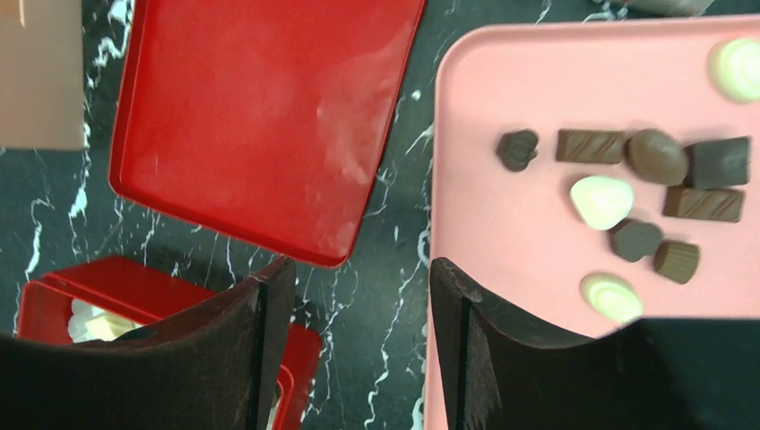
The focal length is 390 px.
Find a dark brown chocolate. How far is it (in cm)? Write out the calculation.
Position in the image: (592, 147)
Opposite edges: (589, 163), (590, 130)
Apparent size = √((590 − 589)² + (163 − 130)²) = 33 px
Physical size ≈ 2.0 cm
Depth = focal length × physical size / apparent size = 390 × 2.0 / 33 = 23.6 cm
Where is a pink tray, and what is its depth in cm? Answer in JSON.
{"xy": [545, 78], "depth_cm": 24.2}
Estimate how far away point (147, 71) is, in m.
0.290
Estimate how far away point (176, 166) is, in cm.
29.7
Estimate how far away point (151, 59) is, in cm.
28.8
